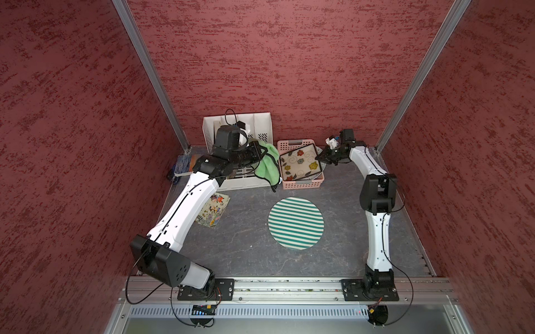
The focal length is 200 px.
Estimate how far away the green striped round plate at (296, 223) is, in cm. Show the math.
Actual size: about 26.3 cm
Edge pixels: (267, 223), (324, 223)
Size in pixels = 324 - 267 = 57 px
Depth = focal length * actual size / size in pixels = 200 * 26.3 / 57 = 92.3 cm
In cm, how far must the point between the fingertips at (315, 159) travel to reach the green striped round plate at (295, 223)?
34.6
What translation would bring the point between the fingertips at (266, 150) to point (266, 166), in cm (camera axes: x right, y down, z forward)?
-0.3, 6.1, 2.3
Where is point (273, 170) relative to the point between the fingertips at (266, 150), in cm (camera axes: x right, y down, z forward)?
2.4, 7.6, 3.6
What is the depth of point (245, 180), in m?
0.981
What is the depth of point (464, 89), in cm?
71.7
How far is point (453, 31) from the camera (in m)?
0.758
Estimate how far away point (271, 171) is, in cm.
76.7
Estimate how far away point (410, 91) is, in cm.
95.8
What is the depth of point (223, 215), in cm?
95.1
